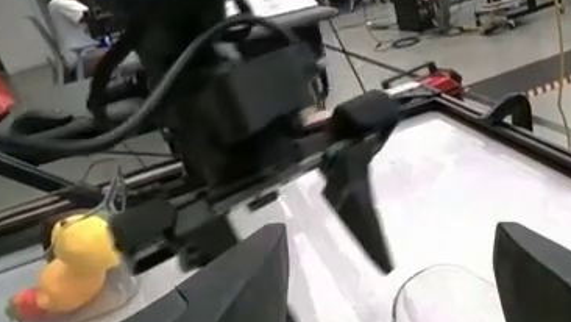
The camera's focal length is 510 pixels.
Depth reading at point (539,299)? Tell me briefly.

Roughly 3.2 inches.

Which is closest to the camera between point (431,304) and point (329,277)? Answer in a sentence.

The closer one is point (431,304).

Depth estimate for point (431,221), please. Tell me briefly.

About 20.0 inches.

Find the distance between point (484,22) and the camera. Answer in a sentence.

The camera is 183.3 inches from point (484,22).

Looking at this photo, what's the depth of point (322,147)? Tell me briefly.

Looks like 12.4 inches.

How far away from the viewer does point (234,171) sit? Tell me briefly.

About 10.9 inches.

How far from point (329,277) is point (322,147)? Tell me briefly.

Straight line: 7.6 inches.

